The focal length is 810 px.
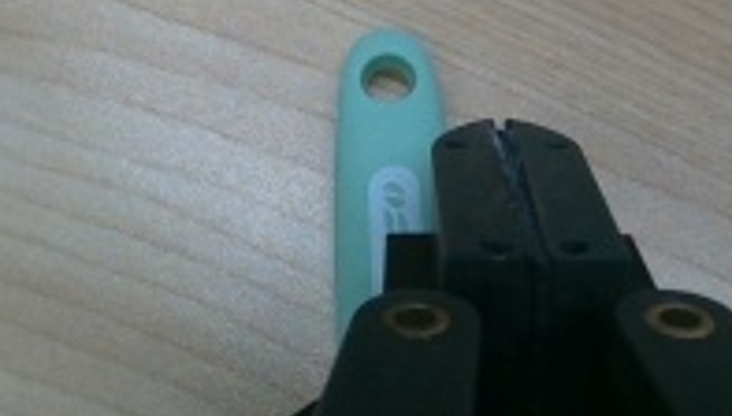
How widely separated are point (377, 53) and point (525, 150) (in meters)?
0.037

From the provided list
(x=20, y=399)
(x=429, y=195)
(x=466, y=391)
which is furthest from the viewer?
(x=20, y=399)

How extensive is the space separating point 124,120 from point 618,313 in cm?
8.2

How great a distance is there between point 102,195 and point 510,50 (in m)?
0.065

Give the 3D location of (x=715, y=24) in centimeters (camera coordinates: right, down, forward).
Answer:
(5.6, -3.0, 12.4)

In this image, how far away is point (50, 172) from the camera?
4.84 inches

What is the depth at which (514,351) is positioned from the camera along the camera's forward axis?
78 millimetres

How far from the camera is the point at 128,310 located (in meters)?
0.118

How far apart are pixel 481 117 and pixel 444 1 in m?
0.021

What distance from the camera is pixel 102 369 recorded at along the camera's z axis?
0.116 metres

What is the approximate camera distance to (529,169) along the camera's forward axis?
0.291ft

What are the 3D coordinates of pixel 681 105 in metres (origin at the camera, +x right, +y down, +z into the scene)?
(0.049, -0.016, 0.121)

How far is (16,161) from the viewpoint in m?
0.124

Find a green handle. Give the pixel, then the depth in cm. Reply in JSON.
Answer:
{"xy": [377, 169], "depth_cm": 10.1}

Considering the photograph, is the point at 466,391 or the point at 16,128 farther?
the point at 16,128

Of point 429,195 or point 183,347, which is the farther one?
point 183,347

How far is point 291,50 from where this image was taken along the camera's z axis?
0.126m

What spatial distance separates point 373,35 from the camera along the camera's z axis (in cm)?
12.3
